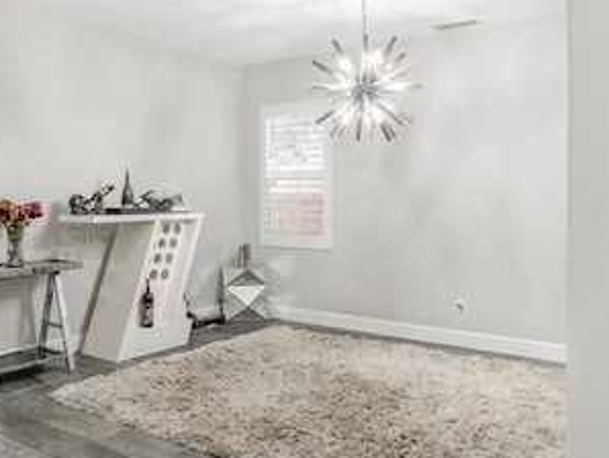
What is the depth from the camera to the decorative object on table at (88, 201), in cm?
502.0
